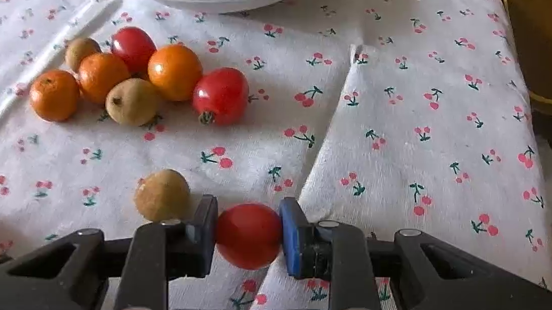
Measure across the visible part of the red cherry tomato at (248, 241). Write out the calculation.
True span: about 2.3 cm
Endpoints: (248, 203), (248, 269)
Apparent span = 269 - 203 = 66 px
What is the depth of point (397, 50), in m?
0.249
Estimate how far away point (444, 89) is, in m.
0.225
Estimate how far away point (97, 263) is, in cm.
8.0
